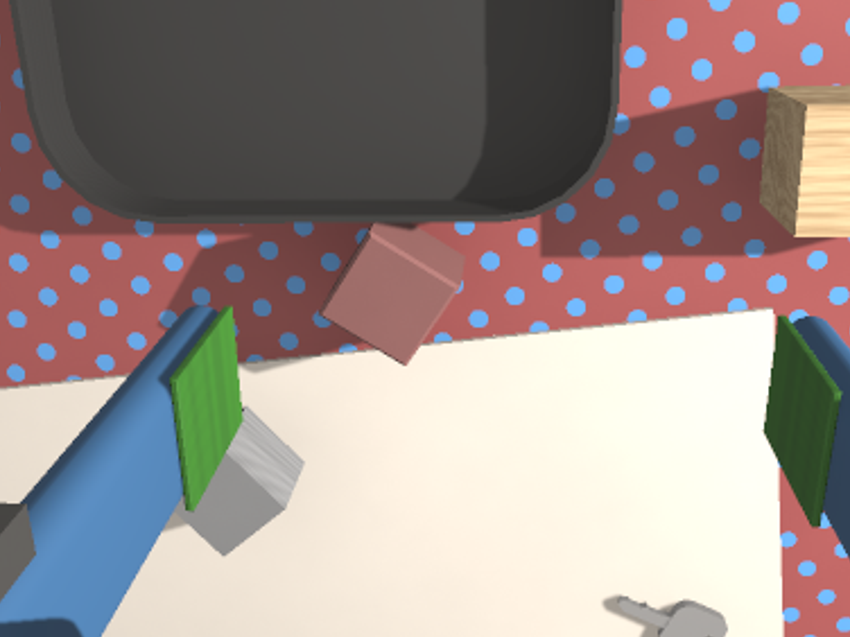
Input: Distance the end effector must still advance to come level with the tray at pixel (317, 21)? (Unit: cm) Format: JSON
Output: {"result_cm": 13.6}
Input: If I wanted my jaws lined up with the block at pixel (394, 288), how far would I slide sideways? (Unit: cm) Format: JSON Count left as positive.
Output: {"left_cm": 3.2}
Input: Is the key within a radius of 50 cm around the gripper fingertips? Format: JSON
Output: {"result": true}
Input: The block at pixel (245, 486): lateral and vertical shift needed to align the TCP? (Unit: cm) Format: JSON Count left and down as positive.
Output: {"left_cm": 8.1, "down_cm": 9.5}
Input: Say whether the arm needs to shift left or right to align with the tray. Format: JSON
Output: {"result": "left"}
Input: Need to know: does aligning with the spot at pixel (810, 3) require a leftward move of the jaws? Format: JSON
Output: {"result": false}
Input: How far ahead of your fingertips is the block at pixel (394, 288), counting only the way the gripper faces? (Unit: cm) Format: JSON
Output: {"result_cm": 10.6}
